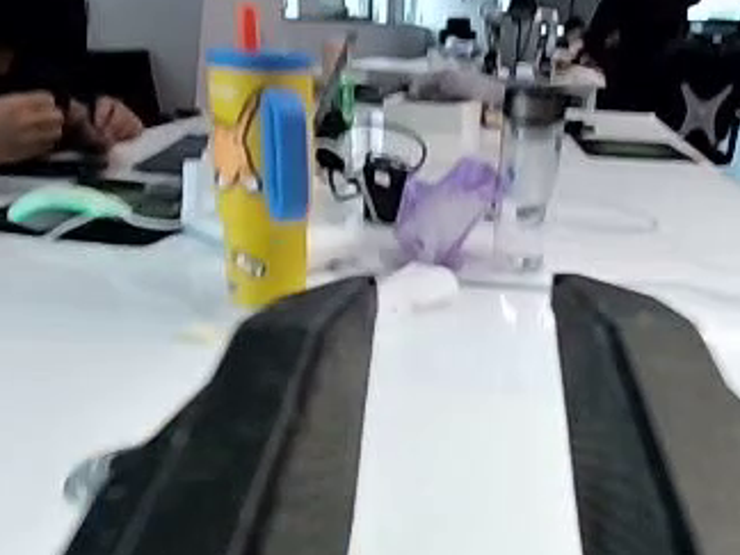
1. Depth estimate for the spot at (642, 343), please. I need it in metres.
I'd say 0.07 m.
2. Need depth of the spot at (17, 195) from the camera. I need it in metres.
I'd estimate 0.95 m.
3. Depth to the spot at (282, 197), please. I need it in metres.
Maybe 0.56 m.
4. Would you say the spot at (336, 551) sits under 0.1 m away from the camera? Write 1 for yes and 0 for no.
1
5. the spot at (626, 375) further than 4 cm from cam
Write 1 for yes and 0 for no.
1
